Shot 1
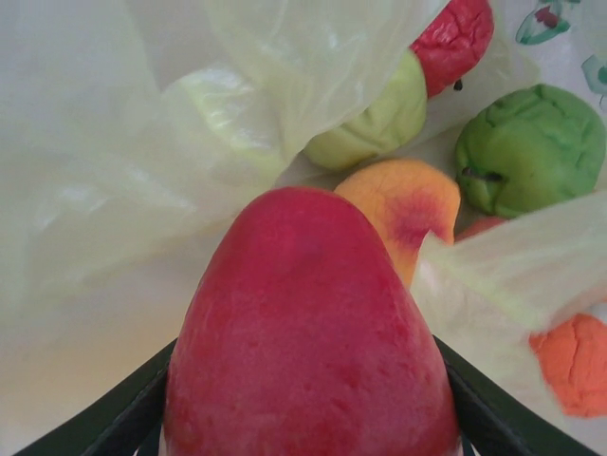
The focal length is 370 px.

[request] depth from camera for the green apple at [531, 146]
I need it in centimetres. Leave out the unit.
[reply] 18.0
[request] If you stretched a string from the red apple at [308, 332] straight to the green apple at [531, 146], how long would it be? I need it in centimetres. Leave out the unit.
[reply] 16.8
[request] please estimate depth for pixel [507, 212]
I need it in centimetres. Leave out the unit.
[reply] 20.6
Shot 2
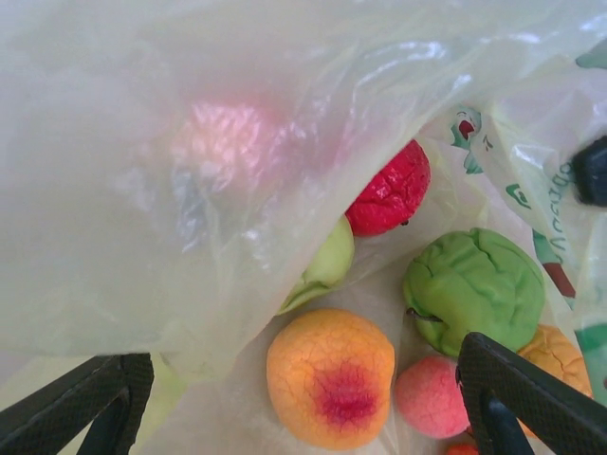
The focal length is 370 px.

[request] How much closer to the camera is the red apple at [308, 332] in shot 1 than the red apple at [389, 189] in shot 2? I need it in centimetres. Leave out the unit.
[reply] 11.6
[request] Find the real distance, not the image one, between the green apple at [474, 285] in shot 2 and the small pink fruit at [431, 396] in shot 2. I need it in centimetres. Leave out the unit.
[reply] 6.5
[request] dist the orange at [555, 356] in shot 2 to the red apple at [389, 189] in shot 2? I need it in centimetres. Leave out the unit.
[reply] 13.0
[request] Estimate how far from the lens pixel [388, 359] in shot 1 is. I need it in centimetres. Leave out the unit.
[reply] 7.0
